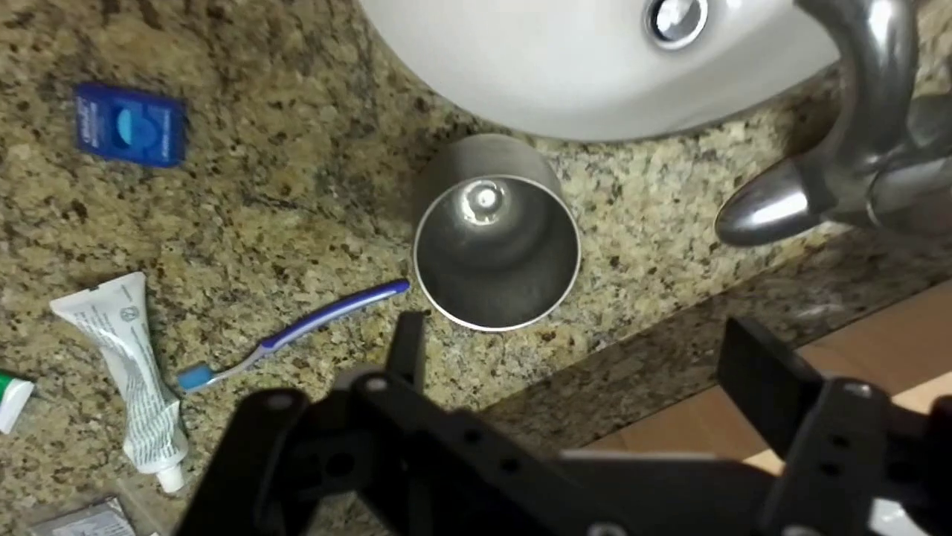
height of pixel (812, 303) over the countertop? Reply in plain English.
Relative to the countertop, the height of pixel (812, 303) is 2.0 inches.
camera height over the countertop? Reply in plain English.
The lens's height over the countertop is 13.5 inches.
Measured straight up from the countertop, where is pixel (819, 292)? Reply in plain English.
Measured up from the countertop, pixel (819, 292) is at 1.7 inches.
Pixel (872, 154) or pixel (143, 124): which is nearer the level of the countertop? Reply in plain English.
The one that's lower is pixel (143, 124).
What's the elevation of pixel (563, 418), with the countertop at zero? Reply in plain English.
Relative to the countertop, the height of pixel (563, 418) is 1.9 inches.
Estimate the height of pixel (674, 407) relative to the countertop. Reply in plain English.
Relative to the countertop, the height of pixel (674, 407) is 3.2 inches.
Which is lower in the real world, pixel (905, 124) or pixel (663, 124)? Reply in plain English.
The one that's lower is pixel (663, 124).
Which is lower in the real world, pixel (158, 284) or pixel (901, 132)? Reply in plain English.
The one that's lower is pixel (158, 284).
